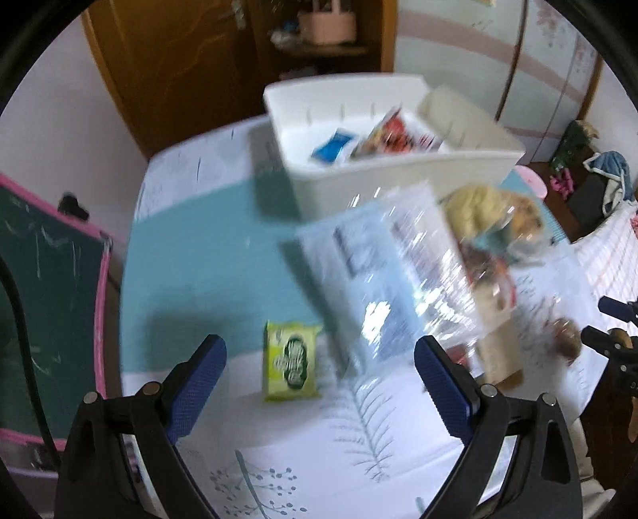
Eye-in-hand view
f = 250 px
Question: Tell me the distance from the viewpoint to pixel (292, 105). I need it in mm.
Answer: About 334 mm.

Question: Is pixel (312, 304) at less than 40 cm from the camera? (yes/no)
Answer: Yes.

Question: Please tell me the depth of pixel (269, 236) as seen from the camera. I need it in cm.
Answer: Its depth is about 26.8 cm.

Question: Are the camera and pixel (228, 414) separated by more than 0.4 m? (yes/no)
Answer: No.

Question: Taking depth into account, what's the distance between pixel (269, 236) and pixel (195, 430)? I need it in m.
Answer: 0.219 m

